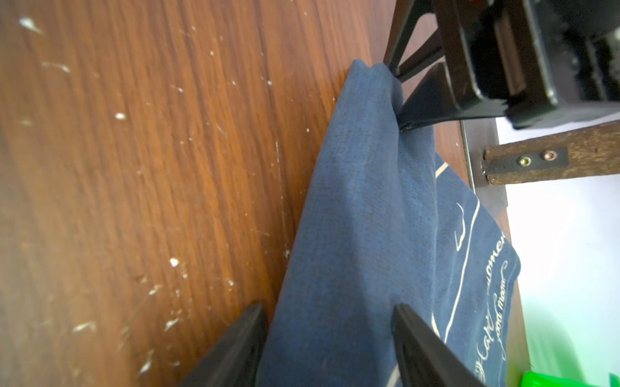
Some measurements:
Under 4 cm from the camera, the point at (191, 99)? No
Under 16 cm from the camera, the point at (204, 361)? Yes
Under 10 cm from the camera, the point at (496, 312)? No
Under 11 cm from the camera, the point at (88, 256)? Yes
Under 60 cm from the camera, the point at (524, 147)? Yes
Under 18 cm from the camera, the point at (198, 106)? Yes
